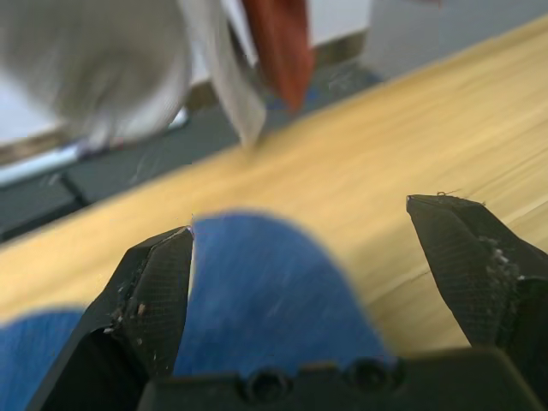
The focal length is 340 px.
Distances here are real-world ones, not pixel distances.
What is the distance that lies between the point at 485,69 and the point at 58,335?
28.3 cm

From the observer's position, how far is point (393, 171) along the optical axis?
189 mm

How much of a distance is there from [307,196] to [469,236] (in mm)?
115

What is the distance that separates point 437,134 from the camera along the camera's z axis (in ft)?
0.656

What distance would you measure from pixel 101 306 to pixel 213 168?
0.135m

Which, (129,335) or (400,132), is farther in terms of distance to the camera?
(400,132)

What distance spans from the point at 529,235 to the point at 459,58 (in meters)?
0.132

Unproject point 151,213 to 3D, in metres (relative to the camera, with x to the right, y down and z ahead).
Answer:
(-0.069, 0.006, 0.181)

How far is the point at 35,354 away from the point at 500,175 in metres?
0.239

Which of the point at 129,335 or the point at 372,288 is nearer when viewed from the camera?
the point at 129,335

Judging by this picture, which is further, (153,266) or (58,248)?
(58,248)

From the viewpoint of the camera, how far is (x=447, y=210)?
0.083 m

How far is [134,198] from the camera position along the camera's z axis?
0.606 feet

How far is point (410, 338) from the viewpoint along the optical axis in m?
0.144

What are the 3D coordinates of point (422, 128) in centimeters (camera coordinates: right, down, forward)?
(8.6, -4.5, 20.3)

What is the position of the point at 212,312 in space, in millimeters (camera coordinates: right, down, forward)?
(-28, 46, 143)

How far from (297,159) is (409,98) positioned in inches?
3.35

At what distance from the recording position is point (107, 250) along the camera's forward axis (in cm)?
17.2

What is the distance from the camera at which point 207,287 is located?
0.492 feet

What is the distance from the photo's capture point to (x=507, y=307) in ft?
0.208

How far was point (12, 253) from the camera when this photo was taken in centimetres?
17.0
